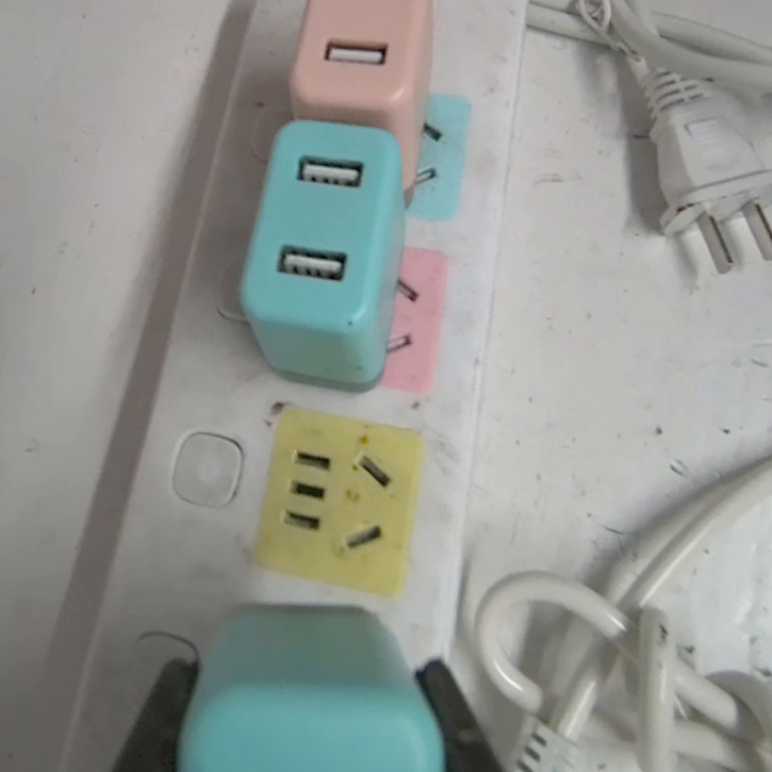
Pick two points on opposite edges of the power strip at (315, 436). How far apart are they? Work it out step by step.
Physical size ≈ 7.6 cm
Opposite edges: (158, 390), (468, 481)
Apparent size = √((468 − 158)² + (481 − 390)²) = 323 px
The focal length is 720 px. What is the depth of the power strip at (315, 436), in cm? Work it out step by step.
Distance from the camera = focal length × physical size / apparent size = 720 × 7.6 / 323 = 16.9 cm
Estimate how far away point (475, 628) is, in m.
0.165
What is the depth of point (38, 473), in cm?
20.4
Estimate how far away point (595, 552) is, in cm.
18.0
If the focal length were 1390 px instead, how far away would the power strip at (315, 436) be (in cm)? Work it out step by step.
Distance from the camera = focal length × physical size / apparent size = 1390 × 7.6 / 323 = 32.7 cm
